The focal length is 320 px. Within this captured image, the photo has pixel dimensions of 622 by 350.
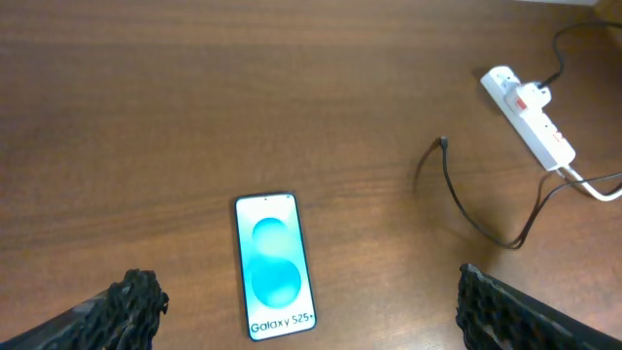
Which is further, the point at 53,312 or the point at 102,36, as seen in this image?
the point at 102,36

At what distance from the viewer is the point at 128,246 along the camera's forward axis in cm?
33.4

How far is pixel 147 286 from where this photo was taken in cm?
8.8

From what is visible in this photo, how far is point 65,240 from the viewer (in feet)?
1.05

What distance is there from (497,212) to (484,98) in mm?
221

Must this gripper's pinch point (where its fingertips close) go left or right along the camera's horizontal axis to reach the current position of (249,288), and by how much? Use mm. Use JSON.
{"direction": "left", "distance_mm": 67}

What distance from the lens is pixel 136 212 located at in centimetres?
34.9

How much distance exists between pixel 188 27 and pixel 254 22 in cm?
10.2

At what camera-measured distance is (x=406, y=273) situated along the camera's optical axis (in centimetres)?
40.3

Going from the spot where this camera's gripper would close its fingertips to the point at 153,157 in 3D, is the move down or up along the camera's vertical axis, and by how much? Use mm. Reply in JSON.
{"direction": "up", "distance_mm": 55}

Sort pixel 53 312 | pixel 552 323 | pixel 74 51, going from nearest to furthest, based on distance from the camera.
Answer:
1. pixel 552 323
2. pixel 53 312
3. pixel 74 51

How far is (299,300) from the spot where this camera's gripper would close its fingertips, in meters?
0.28

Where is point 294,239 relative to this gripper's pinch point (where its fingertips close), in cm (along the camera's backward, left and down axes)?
(-28.1, 1.9, 4.2)

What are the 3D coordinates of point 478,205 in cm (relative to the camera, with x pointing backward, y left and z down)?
(-47.5, -25.2, 4.5)

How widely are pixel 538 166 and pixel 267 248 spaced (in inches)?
19.25

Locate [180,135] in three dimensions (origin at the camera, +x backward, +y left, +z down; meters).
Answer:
(-0.398, 0.166, -0.051)

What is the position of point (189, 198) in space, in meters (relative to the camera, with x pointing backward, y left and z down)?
(-0.370, 0.144, 0.027)

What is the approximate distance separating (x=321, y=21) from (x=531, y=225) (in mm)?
474

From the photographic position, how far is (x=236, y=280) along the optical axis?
1.143 ft

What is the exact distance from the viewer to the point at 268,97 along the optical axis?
454mm

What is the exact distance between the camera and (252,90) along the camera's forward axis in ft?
1.48

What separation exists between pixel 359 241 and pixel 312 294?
0.09m

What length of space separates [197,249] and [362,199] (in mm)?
217

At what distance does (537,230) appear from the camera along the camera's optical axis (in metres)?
0.49

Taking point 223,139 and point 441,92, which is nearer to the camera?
point 223,139

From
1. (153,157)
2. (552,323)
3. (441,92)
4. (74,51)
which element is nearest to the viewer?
(552,323)

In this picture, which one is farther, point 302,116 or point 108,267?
point 302,116
